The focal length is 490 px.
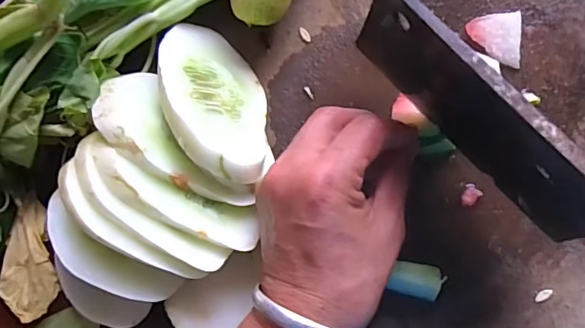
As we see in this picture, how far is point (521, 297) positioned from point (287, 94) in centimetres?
18.7

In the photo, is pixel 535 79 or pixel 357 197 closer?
pixel 357 197

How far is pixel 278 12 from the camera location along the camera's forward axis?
0.30 metres

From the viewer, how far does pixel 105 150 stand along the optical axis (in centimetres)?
28.1

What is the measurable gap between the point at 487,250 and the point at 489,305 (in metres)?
0.03

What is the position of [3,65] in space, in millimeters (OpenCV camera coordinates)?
(-165, -57, 280)

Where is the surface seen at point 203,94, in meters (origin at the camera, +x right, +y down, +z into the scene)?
(-0.051, -0.040, 0.285)

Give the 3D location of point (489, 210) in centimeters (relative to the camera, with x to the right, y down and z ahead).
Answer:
(11.8, 2.8, 29.8)

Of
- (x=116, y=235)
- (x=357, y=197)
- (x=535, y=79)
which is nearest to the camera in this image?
(x=357, y=197)

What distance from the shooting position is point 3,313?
1.099ft

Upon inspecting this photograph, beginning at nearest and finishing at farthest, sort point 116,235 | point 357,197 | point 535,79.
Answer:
point 357,197, point 116,235, point 535,79

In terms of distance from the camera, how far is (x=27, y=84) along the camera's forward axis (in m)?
0.28

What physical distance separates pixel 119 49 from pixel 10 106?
71mm

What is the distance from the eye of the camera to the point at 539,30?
0.30 m

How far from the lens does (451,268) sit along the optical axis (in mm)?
296

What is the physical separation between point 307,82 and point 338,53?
0.03 m

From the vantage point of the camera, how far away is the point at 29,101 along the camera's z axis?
0.941ft

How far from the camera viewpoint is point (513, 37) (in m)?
0.30

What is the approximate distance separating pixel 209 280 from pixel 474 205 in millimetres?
167

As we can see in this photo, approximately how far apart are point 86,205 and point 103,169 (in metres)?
0.02

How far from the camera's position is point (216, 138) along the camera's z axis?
270 mm
